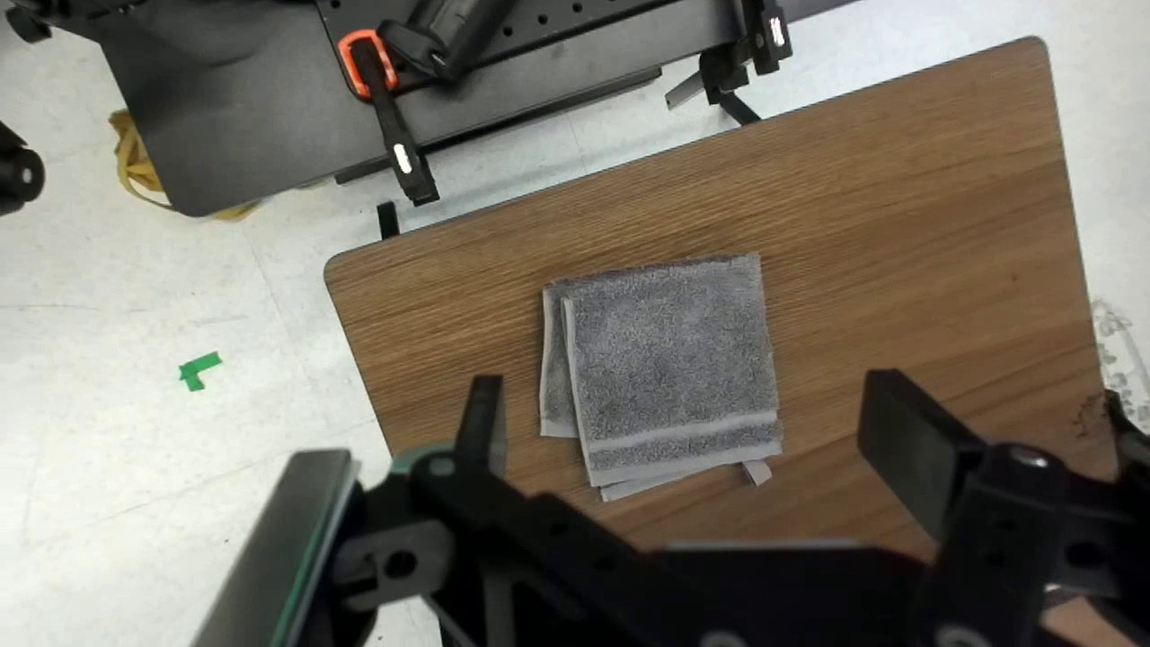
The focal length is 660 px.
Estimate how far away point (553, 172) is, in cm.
121.4
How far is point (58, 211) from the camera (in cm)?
109.0
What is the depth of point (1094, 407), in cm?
65.5
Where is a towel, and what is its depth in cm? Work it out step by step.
Pixel: (669, 369)
Edges: (541, 395), (772, 362)
Apparent size = sqrt((772 - 541)^2 + (395 - 362)^2) = 233 px
Physical size ≈ 20.5 cm
Distance from the camera = focal length * physical size / apparent size = 660 * 20.5 / 233 = 58.1 cm
